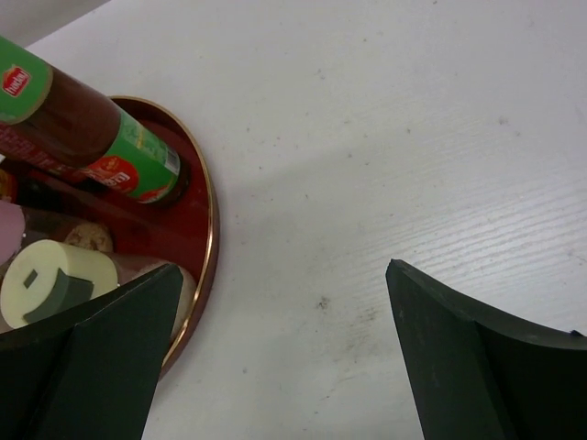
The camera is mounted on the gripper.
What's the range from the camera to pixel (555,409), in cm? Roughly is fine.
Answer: Looks like 6 cm.
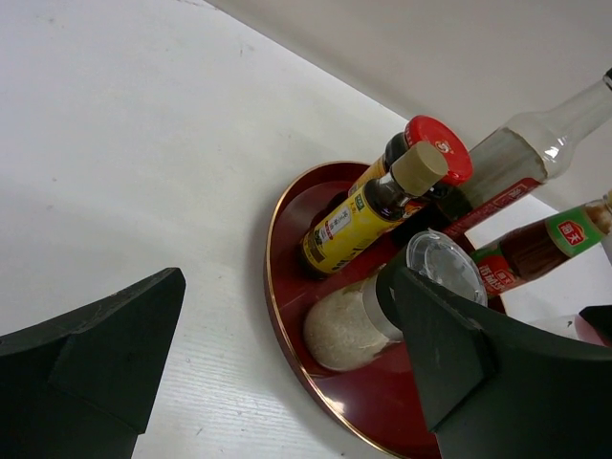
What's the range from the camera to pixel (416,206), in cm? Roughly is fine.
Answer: Looks like 31 cm.
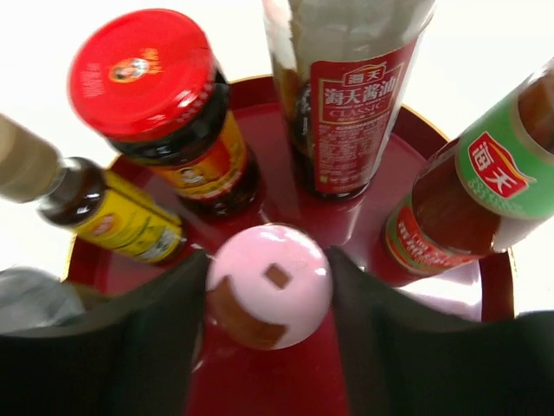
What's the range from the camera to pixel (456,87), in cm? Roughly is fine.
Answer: Looks like 28 cm.
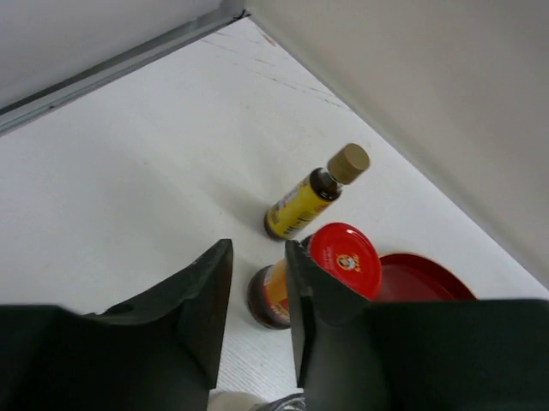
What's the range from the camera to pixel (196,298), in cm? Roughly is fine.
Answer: Looks like 9 cm.
